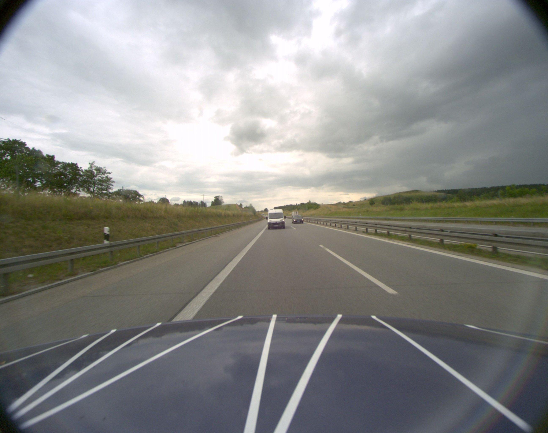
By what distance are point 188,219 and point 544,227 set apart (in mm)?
29849

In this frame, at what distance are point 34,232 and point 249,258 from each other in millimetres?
7632

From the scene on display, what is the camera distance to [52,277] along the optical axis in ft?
17.7

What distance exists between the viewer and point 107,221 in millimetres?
10263

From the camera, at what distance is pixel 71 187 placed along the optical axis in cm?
3387

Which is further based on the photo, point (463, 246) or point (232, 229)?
point (232, 229)

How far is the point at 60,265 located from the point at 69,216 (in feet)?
16.0

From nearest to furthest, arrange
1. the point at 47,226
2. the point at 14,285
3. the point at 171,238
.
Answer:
the point at 14,285 → the point at 47,226 → the point at 171,238

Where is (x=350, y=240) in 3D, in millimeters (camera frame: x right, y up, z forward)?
(4455, -1310, 11389)

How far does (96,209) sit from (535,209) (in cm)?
3385

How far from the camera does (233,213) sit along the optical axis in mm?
42264

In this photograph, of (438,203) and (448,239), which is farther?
(438,203)

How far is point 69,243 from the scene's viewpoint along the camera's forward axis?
24.2 feet

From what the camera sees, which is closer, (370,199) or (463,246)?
(463,246)

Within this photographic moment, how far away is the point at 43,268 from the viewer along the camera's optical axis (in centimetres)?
479

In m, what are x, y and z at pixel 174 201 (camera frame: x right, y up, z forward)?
(-10.60, 1.80, 20.35)

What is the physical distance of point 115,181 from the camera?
39759 millimetres

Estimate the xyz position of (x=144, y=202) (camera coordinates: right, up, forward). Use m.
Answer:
(-10.95, 1.40, 16.15)

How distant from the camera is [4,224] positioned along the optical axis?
6.40 meters

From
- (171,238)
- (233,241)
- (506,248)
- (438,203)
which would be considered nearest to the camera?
(506,248)

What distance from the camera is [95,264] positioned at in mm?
6595

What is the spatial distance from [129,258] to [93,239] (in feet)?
6.71

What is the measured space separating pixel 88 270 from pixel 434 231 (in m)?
13.5
